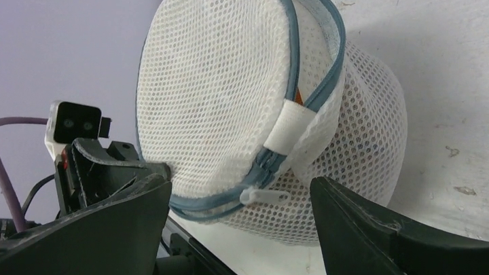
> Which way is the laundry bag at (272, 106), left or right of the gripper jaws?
right
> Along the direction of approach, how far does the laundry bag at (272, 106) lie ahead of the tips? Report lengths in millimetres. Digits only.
21
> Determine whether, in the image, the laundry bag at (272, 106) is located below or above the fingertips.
above
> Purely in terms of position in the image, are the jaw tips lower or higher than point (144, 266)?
higher
